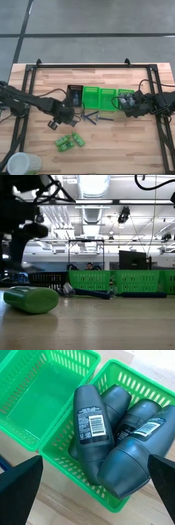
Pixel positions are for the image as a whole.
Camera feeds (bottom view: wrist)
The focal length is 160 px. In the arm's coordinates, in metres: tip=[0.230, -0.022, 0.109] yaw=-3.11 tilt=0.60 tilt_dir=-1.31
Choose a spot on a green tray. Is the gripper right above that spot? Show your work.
Green tray: pixel (143, 389)
Where the gripper would land: (102, 466)
Error right in the picture ≈ 0.052 m
Error up in the picture ≈ 0.099 m
Picture right, in the arm's axes = (cos(yaw), sin(yaw)) = (cos(-3.11), sin(-3.11)) = (-1.000, -0.032)
Picture up, in the arm's axes = (-sin(yaw), cos(yaw)) = (0.032, -1.000)
Move = error right × picture right + error up × picture up = 0.052 × (-1.000, -0.032) + 0.099 × (0.032, -1.000) = (-0.049, -0.101) m
Goal = tip + move = (0.230, -0.022) + (-0.049, -0.101) = (0.181, -0.123) m
Length of the move = √((-0.049)² + (-0.101)²) = 0.112 m
Lined up (within 0.02 m)? 0.112 ≥ 0.02, so no
